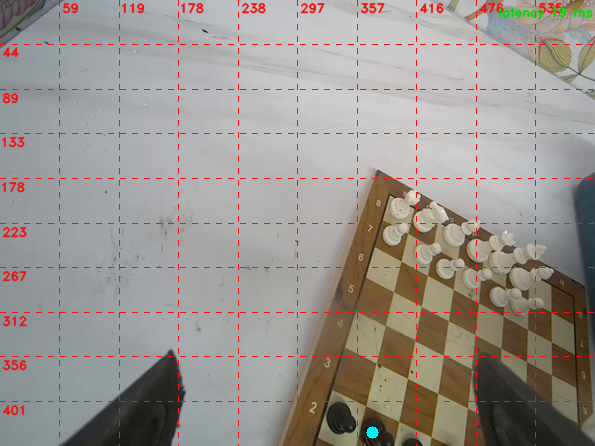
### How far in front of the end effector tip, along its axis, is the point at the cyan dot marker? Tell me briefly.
Something like 0.044 m.

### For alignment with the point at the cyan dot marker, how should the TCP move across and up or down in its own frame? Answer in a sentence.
You'd go 0.028 m to the right and 0.115 m down.

